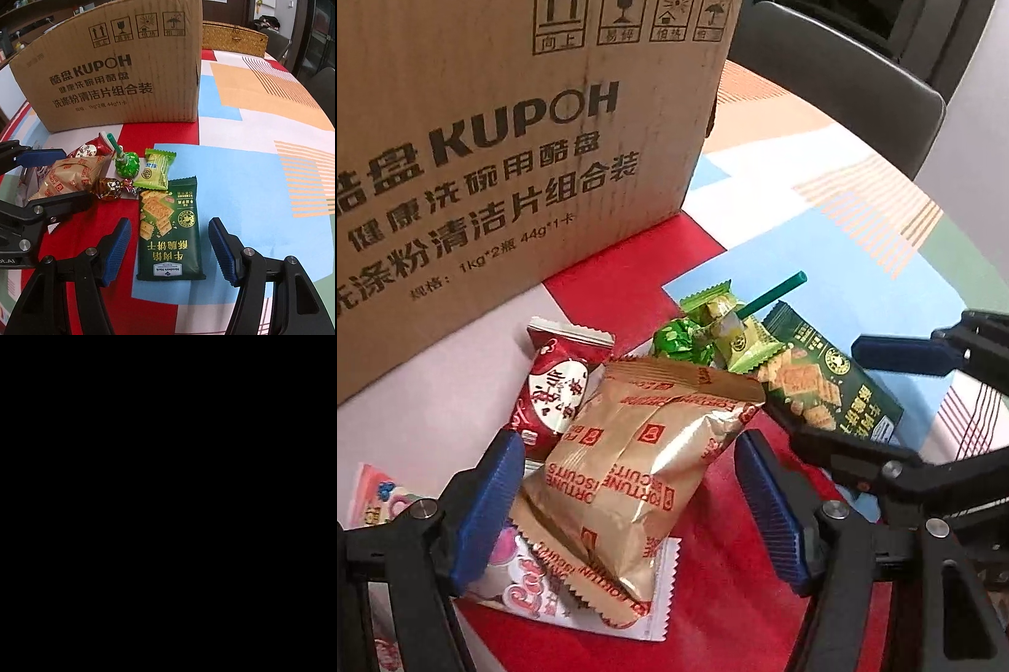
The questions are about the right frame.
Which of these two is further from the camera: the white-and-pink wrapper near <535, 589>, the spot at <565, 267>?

The spot at <565, 267>

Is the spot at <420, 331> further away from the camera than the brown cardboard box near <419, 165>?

Yep

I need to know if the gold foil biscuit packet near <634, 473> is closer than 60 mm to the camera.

Nope

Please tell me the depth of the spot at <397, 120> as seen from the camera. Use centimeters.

6 cm

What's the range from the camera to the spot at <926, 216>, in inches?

12 in

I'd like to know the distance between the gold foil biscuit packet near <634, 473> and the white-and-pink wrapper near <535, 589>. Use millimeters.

57 mm

